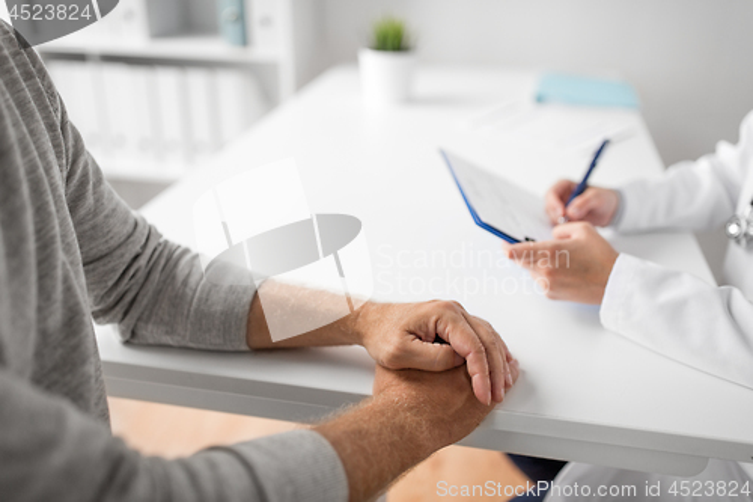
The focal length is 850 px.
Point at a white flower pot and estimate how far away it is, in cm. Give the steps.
Location: (386, 76)
Edges: (381, 52), (390, 103)
Apparent span = √((390 − 381)² + (103 − 52)²) = 52 px
Actual span ≈ 11.1 cm
Distance from the camera = focal length × actual span ÷ apparent span = 850 × 11.1 ÷ 52 = 181.4 cm
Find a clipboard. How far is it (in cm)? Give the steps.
Location: (499, 202)
Edges: (440, 153), (548, 238)
Apparent span = √((548 − 440)² + (238 − 153)²) = 137 px
Actual span ≈ 18.8 cm
Distance from the camera = focal length × actual span ÷ apparent span = 850 × 18.8 ÷ 137 = 116.6 cm
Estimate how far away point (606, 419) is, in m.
0.89
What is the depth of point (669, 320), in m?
0.98
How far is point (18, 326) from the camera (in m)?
0.73
